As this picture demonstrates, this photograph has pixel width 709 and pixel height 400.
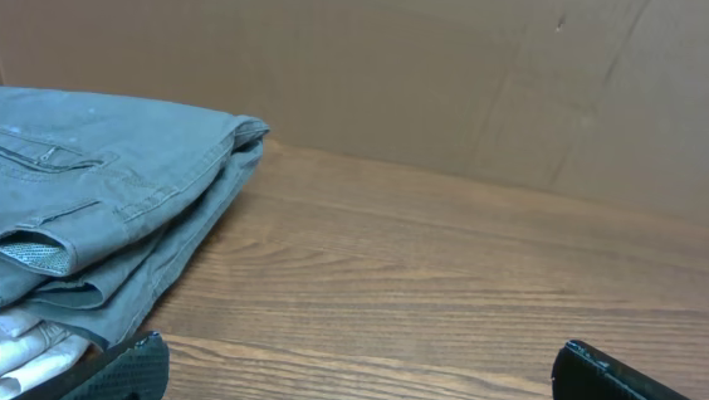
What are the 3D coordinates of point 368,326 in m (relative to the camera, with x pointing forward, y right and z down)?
(0.325, 0.012, 0.102)

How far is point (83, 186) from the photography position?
0.887 feet

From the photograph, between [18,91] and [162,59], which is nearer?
[18,91]

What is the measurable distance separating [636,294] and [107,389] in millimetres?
525

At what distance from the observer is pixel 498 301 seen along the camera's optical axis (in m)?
0.39

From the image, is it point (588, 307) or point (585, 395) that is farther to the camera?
point (588, 307)

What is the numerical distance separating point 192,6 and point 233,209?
0.894ft

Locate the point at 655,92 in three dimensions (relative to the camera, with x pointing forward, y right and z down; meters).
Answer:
(0.569, 0.429, -0.153)

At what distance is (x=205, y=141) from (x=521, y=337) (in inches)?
12.45

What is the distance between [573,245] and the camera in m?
0.52

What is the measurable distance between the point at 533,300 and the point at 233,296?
0.29 m

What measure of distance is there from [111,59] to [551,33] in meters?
0.58

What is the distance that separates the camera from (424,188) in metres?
0.57

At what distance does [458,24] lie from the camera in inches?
20.59

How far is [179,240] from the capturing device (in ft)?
0.97

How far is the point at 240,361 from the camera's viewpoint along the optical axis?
273 millimetres

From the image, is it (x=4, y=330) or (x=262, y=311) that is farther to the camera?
(x=262, y=311)

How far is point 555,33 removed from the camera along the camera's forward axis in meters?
0.53

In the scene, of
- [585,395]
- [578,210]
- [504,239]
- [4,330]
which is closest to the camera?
[585,395]

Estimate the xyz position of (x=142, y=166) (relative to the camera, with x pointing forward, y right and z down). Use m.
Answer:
(0.303, -0.155, -0.024)

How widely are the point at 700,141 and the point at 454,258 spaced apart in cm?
48.2

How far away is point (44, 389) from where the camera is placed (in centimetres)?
6.5

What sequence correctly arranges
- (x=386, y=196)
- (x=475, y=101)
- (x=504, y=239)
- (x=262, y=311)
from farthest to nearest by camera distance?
(x=475, y=101) > (x=386, y=196) > (x=504, y=239) > (x=262, y=311)
